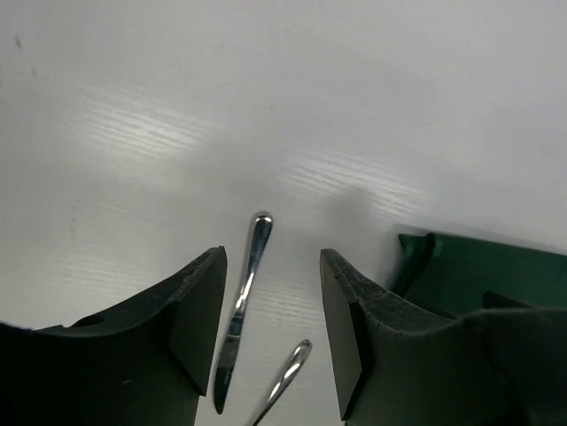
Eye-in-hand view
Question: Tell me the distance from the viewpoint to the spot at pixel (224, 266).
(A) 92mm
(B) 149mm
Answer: (B) 149mm

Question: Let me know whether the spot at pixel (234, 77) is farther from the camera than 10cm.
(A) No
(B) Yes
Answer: (B) Yes

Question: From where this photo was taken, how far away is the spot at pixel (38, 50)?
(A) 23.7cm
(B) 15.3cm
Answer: (A) 23.7cm

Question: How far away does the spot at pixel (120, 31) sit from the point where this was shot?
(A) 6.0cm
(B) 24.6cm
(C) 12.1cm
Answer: (B) 24.6cm

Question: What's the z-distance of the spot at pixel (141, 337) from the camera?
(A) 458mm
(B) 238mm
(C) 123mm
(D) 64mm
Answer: (D) 64mm

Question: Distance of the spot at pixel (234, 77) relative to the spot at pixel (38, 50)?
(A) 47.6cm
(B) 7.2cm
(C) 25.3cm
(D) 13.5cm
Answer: (D) 13.5cm

